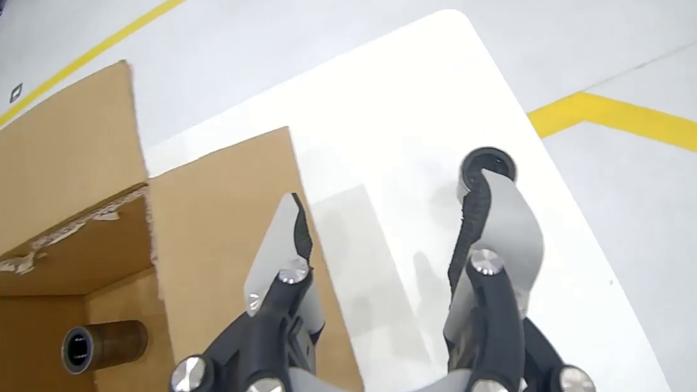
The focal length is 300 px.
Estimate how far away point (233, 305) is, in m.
0.191
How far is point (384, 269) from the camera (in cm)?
34.0
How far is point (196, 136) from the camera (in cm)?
44.2
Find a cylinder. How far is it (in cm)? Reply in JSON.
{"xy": [105, 345], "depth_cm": 31.1}
